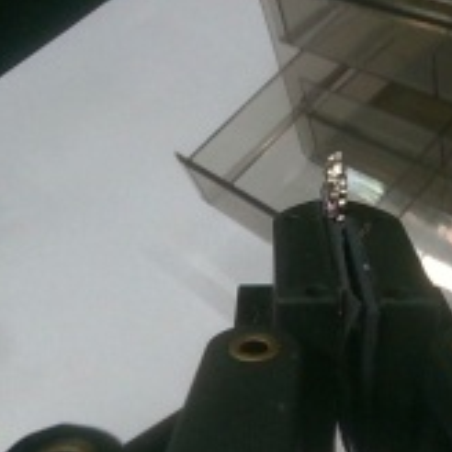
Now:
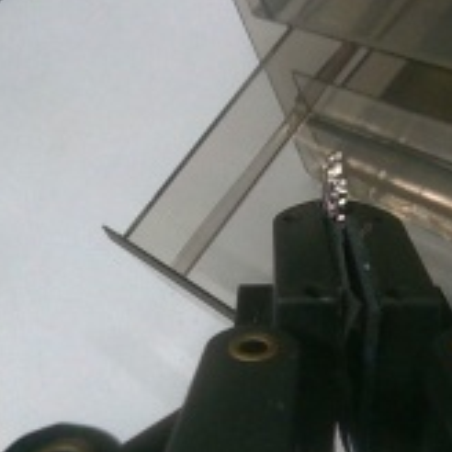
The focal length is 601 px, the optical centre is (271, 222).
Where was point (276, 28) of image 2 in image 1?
[293, 50]
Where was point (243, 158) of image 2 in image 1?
[264, 130]
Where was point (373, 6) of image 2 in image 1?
[349, 41]
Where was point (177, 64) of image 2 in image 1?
[220, 79]
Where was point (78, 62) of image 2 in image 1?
[144, 70]
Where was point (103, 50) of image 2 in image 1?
[164, 64]
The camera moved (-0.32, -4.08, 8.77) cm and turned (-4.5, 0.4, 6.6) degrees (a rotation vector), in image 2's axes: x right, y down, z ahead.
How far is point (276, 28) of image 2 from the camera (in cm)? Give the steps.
In image 1: (293, 50)
Lens distortion: small
Corrected for the turn = (293, 50) rotated by (4.5, -0.4, -6.6) degrees = (266, -3)
Disparity in y = -3 - 28 = -31 px
Pixels from centre = -3 - 222 = -225 px
Depth = (focal length * move down - pixels from centre * move ahead) / disparity = (601 * (-4.08) - (-225) * 8.77) / (-31) = (-2452.08 - (-1973.25)) / (-31) = -478.83 / (-31) = 15.4 cm
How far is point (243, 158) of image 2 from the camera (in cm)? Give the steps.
In image 1: (264, 130)
Lens distortion: small
Corrected for the turn = (264, 130) rotated by (4.5, -0.4, -6.6) degrees = (246, 83)
Disparity in y = 83 - 158 = -75 px
Pixels from centre = 83 - 222 = -139 px
Depth = (focal length * move down - pixels from centre * move ahead) / disparity = (601 * (-4.08) - (-139) * 8.77) / (-75) = (-2452.08 - (-1219.03)) / (-75) = -1233.05 / (-75) = 16.4 cm
